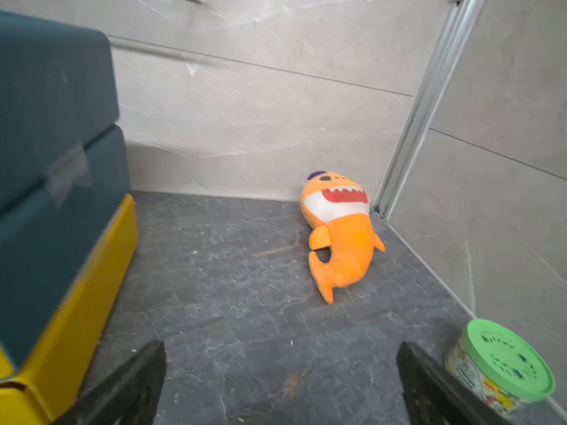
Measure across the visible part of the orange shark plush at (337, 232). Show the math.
Real size ≈ 9.9 cm
Edges: (309, 242), (370, 221)
Size in pixels = √((370 - 309)² + (242 - 221)²) = 65 px
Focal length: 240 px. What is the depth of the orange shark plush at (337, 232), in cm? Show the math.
Distance from the camera = focal length × real size / size in pixels = 240 × 9.9 / 65 = 36.6 cm
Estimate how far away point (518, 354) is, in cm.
23.1
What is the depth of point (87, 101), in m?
0.19
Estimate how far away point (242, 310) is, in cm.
27.5
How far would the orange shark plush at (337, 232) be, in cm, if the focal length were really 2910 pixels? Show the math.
Distance from the camera = focal length × real size / size in pixels = 2910 × 9.9 / 65 = 443.2 cm
